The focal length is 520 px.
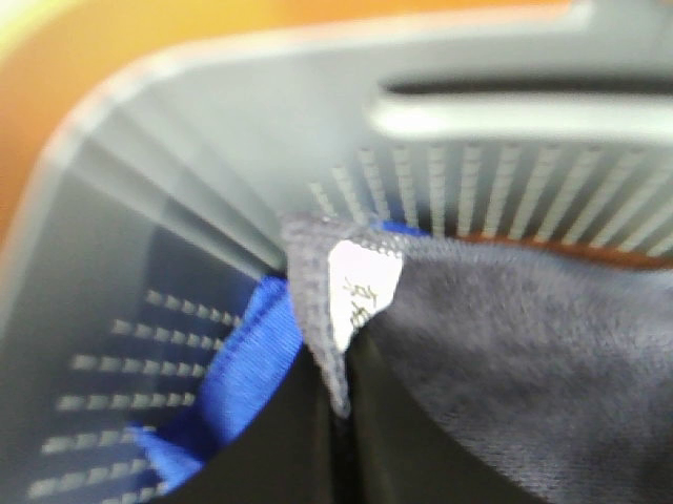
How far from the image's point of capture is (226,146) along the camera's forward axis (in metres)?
0.161

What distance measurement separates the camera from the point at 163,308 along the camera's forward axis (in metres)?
0.168

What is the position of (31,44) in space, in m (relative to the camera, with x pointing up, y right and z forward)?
(0.038, -0.062, 0.107)

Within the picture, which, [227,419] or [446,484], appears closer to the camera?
[446,484]

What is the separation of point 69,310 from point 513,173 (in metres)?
0.130

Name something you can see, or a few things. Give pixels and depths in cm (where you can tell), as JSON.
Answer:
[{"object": "blue cloth", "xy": [238, 378], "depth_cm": 18.9}, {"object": "white label", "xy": [363, 289]}]

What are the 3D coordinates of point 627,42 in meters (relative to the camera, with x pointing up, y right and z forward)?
(0.039, 0.060, 0.108)

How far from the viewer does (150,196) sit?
0.496ft

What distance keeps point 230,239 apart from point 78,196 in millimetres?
73

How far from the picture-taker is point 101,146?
0.130 m

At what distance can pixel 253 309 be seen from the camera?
21.2 centimetres

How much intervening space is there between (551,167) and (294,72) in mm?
80

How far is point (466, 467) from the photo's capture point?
2.62 inches

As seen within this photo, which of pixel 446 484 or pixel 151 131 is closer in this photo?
pixel 446 484

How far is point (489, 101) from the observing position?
13.8 centimetres

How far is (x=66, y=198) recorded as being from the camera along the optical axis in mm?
125

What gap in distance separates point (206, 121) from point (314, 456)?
4.16 inches

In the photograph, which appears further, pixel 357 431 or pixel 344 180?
pixel 344 180
